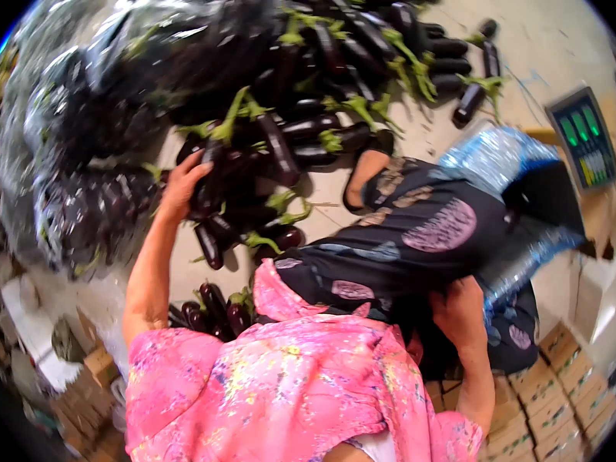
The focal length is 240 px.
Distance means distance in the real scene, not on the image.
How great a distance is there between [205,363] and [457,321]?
32.0cm

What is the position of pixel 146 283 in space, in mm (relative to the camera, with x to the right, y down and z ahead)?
(-258, 84, 307)

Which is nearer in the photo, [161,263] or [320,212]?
[161,263]

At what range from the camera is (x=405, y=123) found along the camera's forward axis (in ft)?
1.820

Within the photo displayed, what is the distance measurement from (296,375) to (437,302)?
0.217m

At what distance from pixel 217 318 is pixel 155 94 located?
727 millimetres

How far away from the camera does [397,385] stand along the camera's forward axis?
230 millimetres

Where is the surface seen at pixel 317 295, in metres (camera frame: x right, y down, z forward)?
(0.014, 0.094, 0.338)

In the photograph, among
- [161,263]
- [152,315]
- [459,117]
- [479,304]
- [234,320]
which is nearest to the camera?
[479,304]

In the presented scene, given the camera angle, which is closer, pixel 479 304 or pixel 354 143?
pixel 479 304

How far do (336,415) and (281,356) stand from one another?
0.296 feet

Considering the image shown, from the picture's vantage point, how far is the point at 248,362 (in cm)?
22.1

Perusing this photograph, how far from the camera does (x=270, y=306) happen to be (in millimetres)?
361

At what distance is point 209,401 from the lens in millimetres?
162

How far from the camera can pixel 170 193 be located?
369 millimetres

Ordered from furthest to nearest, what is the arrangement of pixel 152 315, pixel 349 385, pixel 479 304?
pixel 152 315, pixel 479 304, pixel 349 385

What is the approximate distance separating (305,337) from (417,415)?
0.573 feet

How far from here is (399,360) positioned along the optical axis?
0.273 metres

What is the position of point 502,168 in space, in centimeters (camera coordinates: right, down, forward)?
(33.3, -10.9, 29.4)

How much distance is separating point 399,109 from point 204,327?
3.072 feet

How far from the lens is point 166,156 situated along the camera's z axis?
67.0 cm

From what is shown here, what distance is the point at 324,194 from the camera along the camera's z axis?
2.083 ft
